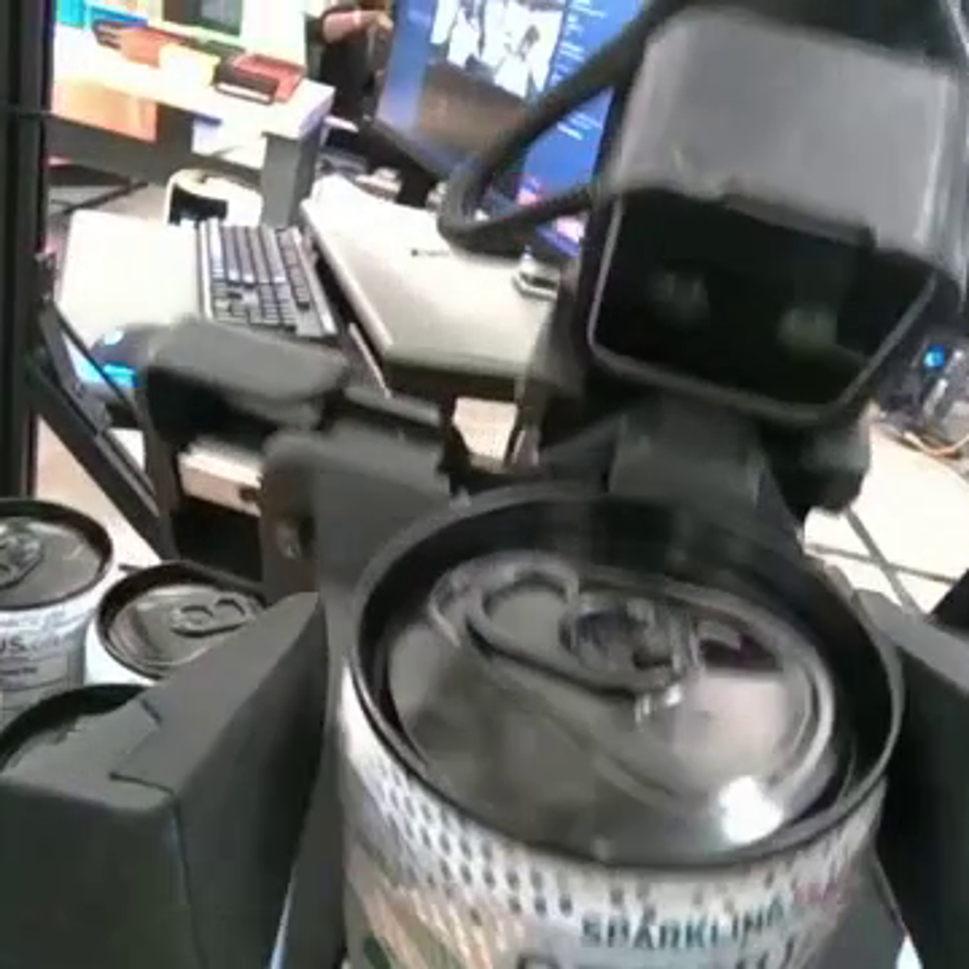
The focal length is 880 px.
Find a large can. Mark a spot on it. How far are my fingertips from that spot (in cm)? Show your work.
Where the fingertips would meet: at (587, 639), depth ≈ 10.9 cm
Large can: at (620, 703), depth ≈ 8.8 cm
Forward = object depth − fingertip depth = 8.8 − 10.9 = -2.1 cm
Right of the fingertips ≈ 0.1 cm
Down from the fingertips ≈ 0.3 cm
Straight-line distance = √(forward² + right² + down²) = √((-2.1)² + 0.1² + 0.3²) = 2.1 cm
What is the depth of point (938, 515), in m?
4.030
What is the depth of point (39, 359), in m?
0.496
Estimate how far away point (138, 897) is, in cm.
6.0
